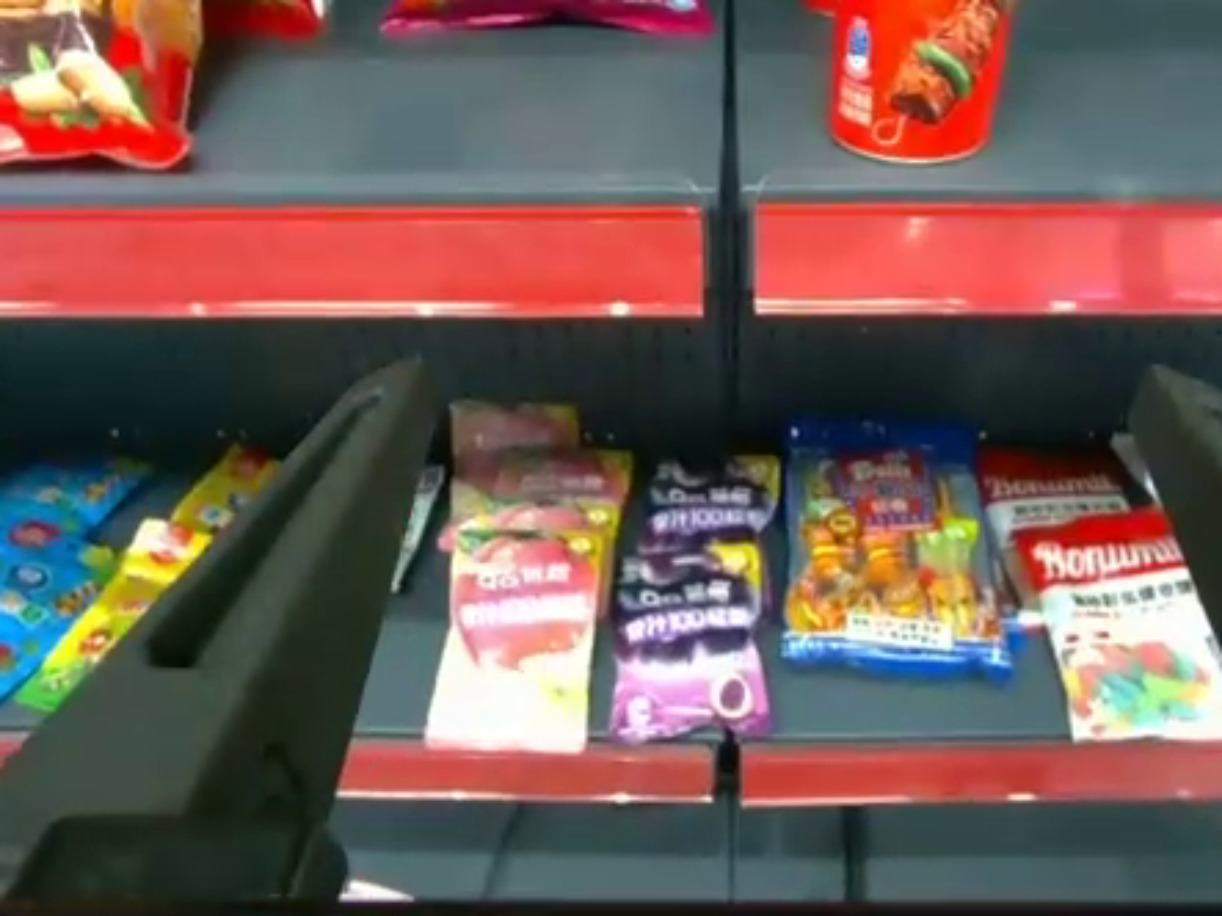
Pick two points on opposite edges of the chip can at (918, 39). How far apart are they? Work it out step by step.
Real size ≈ 6.1 cm
Edges: (837, 35), (1005, 45)
Size in pixels = √((1005 − 837)² + (45 − 35)²) = 168 px
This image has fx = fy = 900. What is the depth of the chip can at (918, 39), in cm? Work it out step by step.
Depth = focal length × real size ÷ size in pixels = 900 × 6.1 ÷ 168 = 32.7 cm
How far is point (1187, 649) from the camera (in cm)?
63.0
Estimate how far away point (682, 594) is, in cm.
67.7
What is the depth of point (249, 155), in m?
0.350
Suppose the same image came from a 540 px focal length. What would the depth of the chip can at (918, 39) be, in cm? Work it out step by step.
Depth = focal length × real size ÷ size in pixels = 540 × 6.1 ÷ 168 = 19.6 cm
